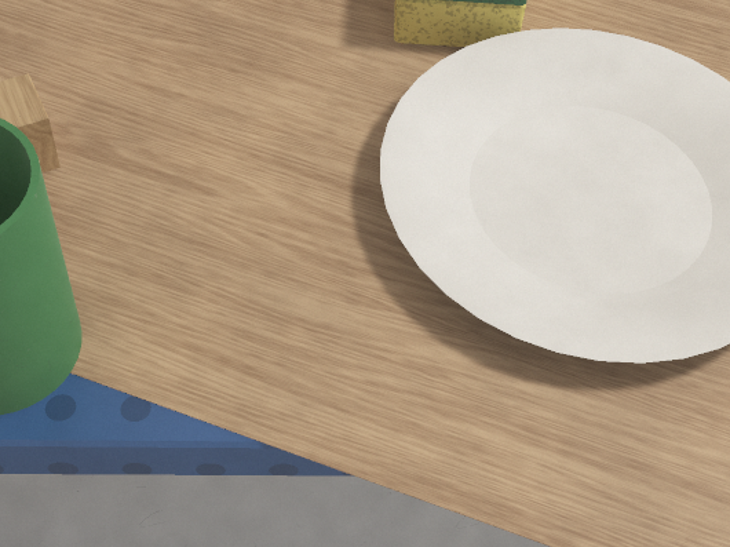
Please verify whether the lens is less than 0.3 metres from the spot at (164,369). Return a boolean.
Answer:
false
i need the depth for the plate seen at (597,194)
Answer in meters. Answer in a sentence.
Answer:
Its depth is about 0.562 metres.
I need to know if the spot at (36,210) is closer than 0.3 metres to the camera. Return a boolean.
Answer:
false
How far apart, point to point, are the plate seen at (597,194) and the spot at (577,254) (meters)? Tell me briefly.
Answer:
approx 0.040 metres
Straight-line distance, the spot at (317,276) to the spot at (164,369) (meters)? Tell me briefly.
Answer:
Around 0.083 metres.
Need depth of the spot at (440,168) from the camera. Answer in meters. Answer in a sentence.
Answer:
I'd say 0.559 metres.
